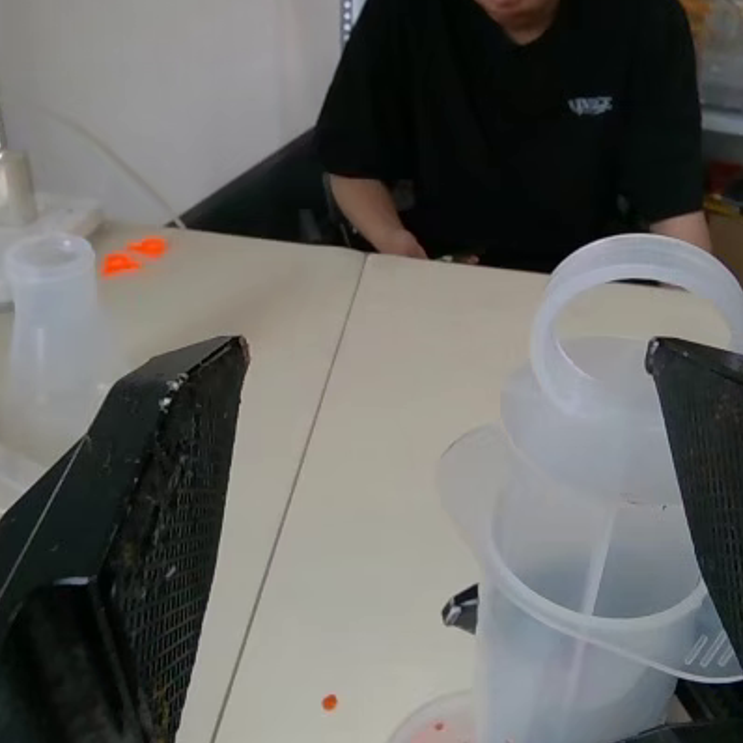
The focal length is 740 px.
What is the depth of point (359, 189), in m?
0.956
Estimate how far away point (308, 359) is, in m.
0.579
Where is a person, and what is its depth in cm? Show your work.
Position in the image: (531, 94)
Endpoints: (334, 73), (693, 47)
Span in pixels = sqrt((693 - 334)**2 + (73 - 47)**2) = 360 px
Physical span ~ 43.6 cm
Depth = focal length * physical span / span in pixels = 740 * 43.6 / 360 = 89.6 cm
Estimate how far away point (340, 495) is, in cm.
45.5
